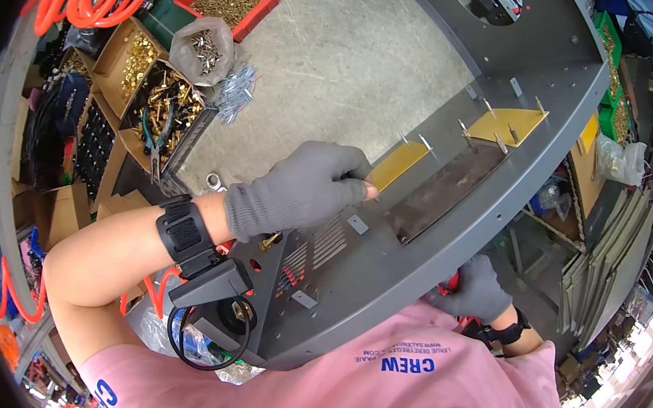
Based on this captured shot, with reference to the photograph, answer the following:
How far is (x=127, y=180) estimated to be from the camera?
0.451 metres

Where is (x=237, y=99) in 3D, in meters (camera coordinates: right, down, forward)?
(-0.171, -0.195, 0.408)

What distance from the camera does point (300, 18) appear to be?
1.177 feet

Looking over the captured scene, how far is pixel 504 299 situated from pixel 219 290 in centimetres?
34.0

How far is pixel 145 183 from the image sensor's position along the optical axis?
1.500 ft

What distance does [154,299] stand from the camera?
212mm

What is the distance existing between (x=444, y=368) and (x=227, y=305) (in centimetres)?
23.4

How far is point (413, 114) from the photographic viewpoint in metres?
0.422

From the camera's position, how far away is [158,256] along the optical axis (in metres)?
0.140

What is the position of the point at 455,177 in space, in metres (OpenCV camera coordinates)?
(0.120, -0.025, 0.205)

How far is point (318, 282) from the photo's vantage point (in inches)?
9.91

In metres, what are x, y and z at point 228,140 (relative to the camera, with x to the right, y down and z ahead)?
(-0.191, -0.121, 0.434)

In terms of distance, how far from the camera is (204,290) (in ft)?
0.533

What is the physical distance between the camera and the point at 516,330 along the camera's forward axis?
0.761 feet
